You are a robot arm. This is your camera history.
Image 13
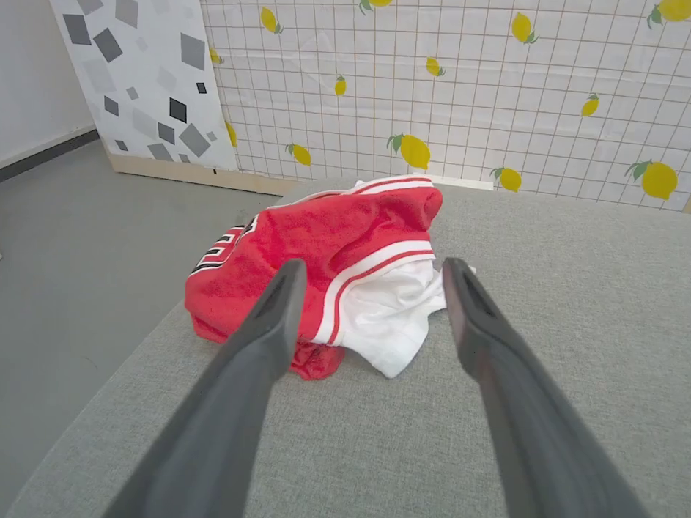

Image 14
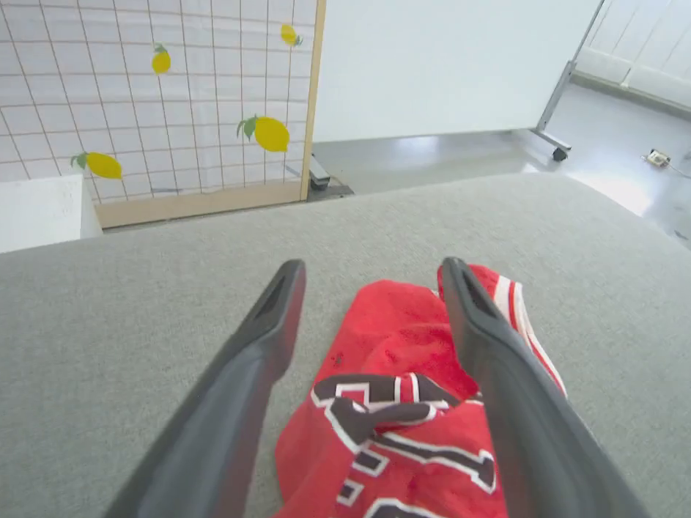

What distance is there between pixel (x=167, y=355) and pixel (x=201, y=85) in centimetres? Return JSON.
{"value_cm": 62.2}
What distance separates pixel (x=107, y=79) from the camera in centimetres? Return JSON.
{"value_cm": 61.1}
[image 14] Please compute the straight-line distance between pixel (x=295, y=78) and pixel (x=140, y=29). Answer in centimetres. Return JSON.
{"value_cm": 28.9}
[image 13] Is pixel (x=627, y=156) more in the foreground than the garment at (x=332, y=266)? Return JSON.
{"value": false}
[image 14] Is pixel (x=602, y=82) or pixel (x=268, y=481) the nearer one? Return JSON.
{"value": "pixel (x=268, y=481)"}
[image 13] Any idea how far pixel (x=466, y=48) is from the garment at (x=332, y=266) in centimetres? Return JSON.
{"value_cm": 76.0}
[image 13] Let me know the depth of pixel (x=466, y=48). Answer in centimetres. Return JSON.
{"value_cm": 78.0}
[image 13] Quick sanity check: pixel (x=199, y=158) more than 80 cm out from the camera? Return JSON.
{"value": true}
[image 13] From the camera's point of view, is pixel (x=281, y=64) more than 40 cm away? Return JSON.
{"value": true}
